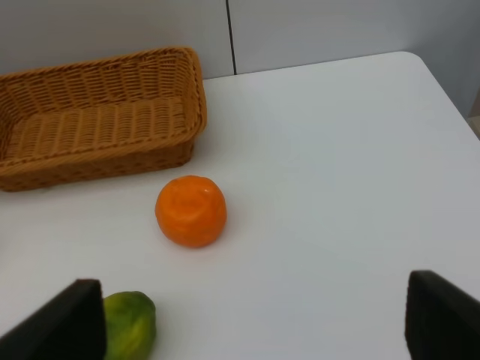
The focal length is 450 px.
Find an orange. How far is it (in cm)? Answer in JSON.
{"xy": [190, 211], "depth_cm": 44.3}
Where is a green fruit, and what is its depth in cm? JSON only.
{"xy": [129, 324], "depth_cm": 36.3}
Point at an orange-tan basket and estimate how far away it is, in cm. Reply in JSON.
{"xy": [97, 161], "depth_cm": 51.0}
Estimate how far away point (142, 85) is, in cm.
63.8
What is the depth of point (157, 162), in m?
0.535
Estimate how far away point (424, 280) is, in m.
0.108
